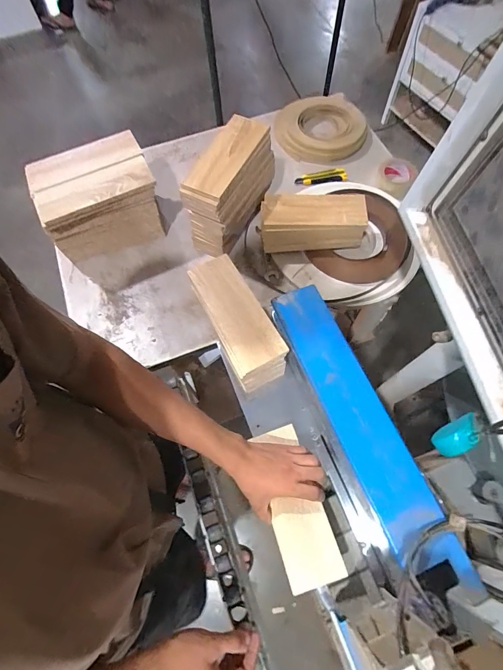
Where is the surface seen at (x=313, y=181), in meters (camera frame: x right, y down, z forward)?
(0.177, -0.437, 0.961)

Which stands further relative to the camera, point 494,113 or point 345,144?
point 345,144

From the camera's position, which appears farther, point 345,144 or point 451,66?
point 451,66

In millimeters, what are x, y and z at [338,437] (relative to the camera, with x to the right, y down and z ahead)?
(156, 185, 613)

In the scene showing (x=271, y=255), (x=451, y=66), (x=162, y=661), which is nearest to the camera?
(x=162, y=661)

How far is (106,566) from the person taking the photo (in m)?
0.371

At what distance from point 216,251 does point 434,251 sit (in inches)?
19.95

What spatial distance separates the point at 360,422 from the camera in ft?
1.952

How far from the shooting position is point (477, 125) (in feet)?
1.389

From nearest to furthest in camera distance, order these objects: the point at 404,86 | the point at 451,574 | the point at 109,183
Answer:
the point at 451,574 < the point at 109,183 < the point at 404,86

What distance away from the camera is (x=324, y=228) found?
0.776m

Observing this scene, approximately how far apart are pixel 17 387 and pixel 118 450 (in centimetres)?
22.8

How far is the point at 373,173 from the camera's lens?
3.199 ft

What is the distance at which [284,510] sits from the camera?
0.586m

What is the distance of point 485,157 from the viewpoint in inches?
16.31

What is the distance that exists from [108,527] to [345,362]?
443mm

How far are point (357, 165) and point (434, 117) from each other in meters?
1.540

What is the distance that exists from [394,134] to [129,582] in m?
2.905

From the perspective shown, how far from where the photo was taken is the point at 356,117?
1.030m

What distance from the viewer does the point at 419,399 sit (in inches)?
62.84

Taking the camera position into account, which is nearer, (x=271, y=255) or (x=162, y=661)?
(x=162, y=661)

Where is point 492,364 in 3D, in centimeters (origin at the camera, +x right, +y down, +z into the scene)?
(31.5, 3.8, 43.9)

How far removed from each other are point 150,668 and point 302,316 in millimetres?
567
